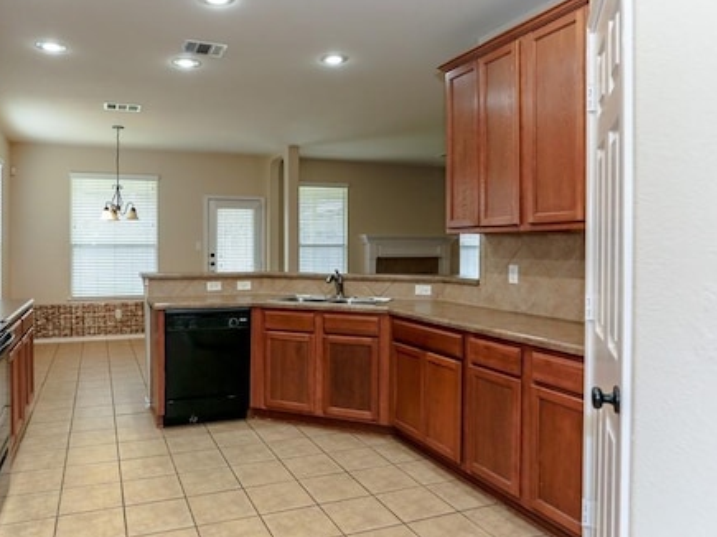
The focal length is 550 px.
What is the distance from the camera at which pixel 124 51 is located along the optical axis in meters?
3.69

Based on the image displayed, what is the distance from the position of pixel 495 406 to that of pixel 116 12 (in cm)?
302

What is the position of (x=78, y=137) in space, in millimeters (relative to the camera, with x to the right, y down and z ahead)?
(-3475, -1628, 6416)

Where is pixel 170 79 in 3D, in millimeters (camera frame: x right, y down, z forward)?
(-1551, -1556, 4347)

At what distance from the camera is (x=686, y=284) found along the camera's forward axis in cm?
109

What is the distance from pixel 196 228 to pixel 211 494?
552 cm

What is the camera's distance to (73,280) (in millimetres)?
6985

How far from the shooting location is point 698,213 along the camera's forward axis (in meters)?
1.07

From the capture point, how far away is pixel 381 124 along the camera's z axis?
6160mm

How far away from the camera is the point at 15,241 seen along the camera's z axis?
21.9ft

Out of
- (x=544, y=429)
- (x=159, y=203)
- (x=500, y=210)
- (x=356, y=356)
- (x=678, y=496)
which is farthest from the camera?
(x=159, y=203)

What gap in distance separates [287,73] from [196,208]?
386cm

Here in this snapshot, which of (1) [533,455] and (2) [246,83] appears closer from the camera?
(1) [533,455]

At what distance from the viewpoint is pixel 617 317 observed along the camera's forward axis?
1.37 m

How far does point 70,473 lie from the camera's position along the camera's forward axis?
9.38 feet

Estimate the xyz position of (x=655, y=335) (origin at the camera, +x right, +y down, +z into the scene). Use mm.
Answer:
(568, 129, 1132)

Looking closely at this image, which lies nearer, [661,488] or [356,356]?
[661,488]

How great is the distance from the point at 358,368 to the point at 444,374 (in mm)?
752

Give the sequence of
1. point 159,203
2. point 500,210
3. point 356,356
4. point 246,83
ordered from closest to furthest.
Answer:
point 500,210 < point 356,356 < point 246,83 < point 159,203

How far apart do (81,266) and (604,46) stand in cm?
703

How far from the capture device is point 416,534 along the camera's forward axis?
2409 millimetres

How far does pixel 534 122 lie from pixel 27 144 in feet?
21.4

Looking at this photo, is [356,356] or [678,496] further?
[356,356]
